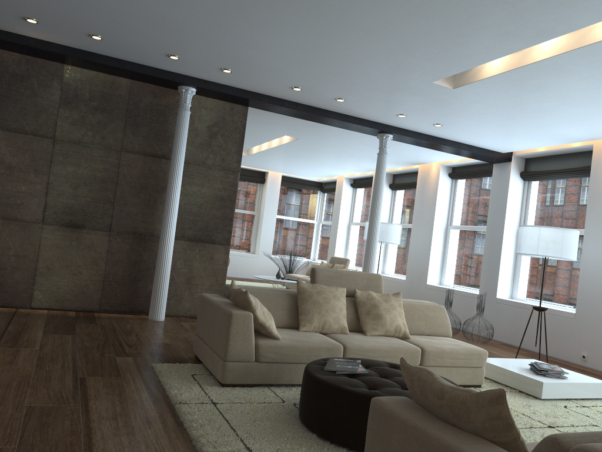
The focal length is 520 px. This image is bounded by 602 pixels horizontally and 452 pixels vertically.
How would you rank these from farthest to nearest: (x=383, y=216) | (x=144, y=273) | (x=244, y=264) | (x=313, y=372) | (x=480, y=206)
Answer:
(x=244, y=264) → (x=383, y=216) → (x=480, y=206) → (x=144, y=273) → (x=313, y=372)

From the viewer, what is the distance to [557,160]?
26.3 ft

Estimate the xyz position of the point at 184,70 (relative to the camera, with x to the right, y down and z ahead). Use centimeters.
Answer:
(-137, -183, 615)

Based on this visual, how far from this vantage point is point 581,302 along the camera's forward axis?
7.03 m

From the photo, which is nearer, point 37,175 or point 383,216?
point 37,175

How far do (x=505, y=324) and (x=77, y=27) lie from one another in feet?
23.3

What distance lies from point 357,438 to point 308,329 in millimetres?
1661

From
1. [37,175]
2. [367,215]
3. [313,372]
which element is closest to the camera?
[313,372]

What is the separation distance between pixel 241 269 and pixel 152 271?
7.59 m

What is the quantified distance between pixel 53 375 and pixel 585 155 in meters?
7.36

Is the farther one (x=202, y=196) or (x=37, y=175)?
(x=202, y=196)

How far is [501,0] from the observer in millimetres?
3610

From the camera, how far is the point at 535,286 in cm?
814

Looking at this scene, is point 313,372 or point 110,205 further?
point 110,205

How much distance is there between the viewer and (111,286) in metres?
6.43

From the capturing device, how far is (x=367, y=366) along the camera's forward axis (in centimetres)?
369

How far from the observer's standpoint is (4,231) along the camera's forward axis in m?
5.95

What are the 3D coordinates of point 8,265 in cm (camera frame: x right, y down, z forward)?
(-335, 45, 597)

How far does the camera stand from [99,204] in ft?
20.8

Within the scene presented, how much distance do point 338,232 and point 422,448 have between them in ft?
39.1

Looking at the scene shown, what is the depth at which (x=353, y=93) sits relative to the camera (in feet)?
20.3

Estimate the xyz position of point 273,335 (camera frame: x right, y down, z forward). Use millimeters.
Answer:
(-217, 848, 4055)

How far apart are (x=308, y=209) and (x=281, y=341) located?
1135cm
